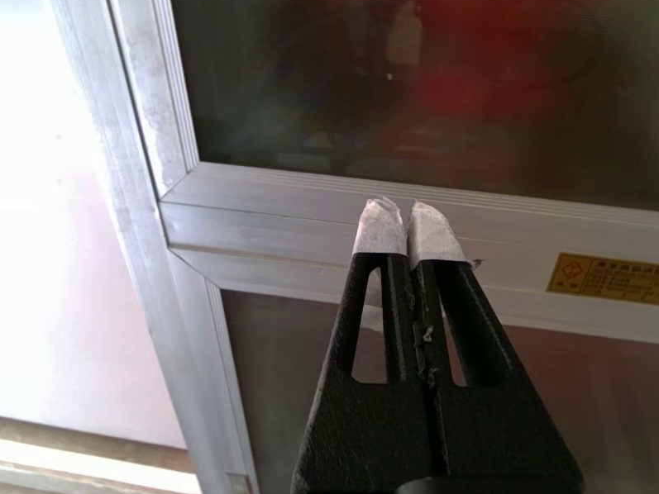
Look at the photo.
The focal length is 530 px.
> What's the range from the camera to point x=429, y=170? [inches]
11.9
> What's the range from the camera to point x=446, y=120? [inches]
11.2
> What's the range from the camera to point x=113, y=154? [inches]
12.5
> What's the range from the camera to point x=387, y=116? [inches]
11.3
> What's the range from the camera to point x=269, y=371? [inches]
16.9
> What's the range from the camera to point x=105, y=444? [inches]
40.8
